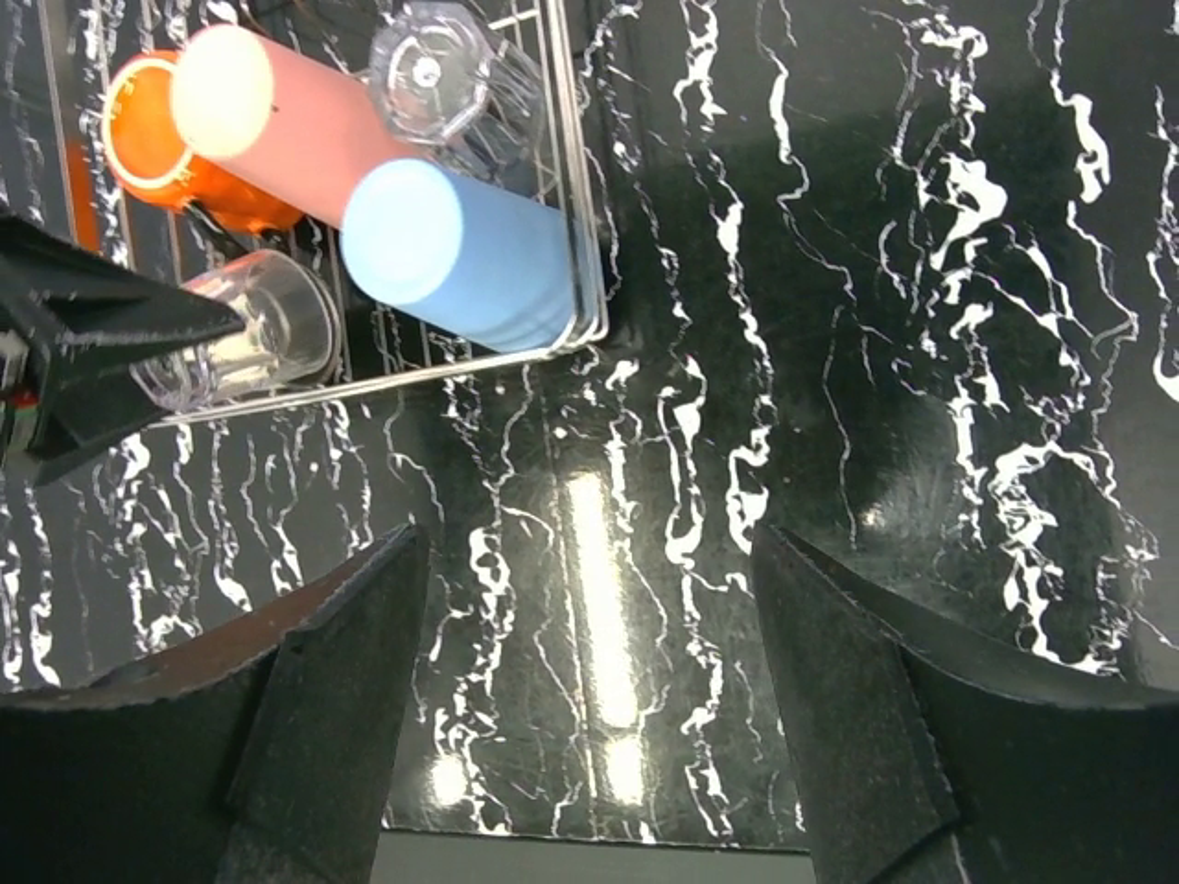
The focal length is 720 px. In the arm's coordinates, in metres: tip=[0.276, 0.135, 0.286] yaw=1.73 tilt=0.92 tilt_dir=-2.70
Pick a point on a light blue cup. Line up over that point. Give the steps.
Light blue cup: pixel (444, 247)
Going straight down, the gripper lands at: (761, 483)
Gap right in the image ≈ -0.104 m
Gap up in the image ≈ 0.102 m
Image right, in the arm's axes = (cos(yaw), sin(yaw)) = (cos(1.73), sin(1.73)) = (-0.159, 0.987)
Image up, in the arm's axes = (-sin(yaw), cos(yaw)) = (-0.987, -0.159)
Move = gap right · image right + gap up · image up = -0.104 · (-0.159, 0.987) + 0.102 · (-0.987, -0.159) = (-0.084, -0.119) m
Goal = tip + move = (0.276, 0.135) + (-0.084, -0.119) = (0.192, 0.016) m
Distance to move = √((-0.084)² + (-0.119)²) = 0.146 m
Lined up to begin with (within 0.02 m)? 0.146 ≥ 0.02, so no
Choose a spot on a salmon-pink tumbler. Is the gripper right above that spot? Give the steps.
Salmon-pink tumbler: pixel (284, 120)
Going straight down, the gripper lands at: (761, 483)
Gap right in the image ≈ -0.192 m
Gap up in the image ≈ 0.172 m
Image right, in the arm's axes = (cos(yaw), sin(yaw)) = (cos(1.73), sin(1.73)) = (-0.159, 0.987)
Image up, in the arm's axes = (-sin(yaw), cos(yaw)) = (-0.987, -0.159)
Move = gap right · image right + gap up · image up = -0.192 · (-0.159, 0.987) + 0.172 · (-0.987, -0.159) = (-0.139, -0.217) m
Goal = tip + move = (0.276, 0.135) + (-0.139, -0.217) = (0.137, -0.082) m
Distance to move = √((-0.139)² + (-0.217)²) = 0.258 m
Lined up (within 0.02 m)? 0.258 ≥ 0.02, so no
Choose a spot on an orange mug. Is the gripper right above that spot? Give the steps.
Orange mug: pixel (153, 164)
Going straight down, the gripper lands at: (761, 483)
Gap right in the image ≈ -0.314 m
Gap up in the image ≈ 0.181 m
Image right, in the arm's axes = (cos(yaw), sin(yaw)) = (cos(1.73), sin(1.73)) = (-0.159, 0.987)
Image up, in the arm's axes = (-sin(yaw), cos(yaw)) = (-0.987, -0.159)
Move = gap right · image right + gap up · image up = -0.314 · (-0.159, 0.987) + 0.181 · (-0.987, -0.159) = (-0.129, -0.339) m
Goal = tip + move = (0.276, 0.135) + (-0.129, -0.339) = (0.147, -0.204) m
Distance to move = √((-0.129)² + (-0.339)²) = 0.363 m
Lined up (within 0.02 m)? 0.363 ≥ 0.02, so no
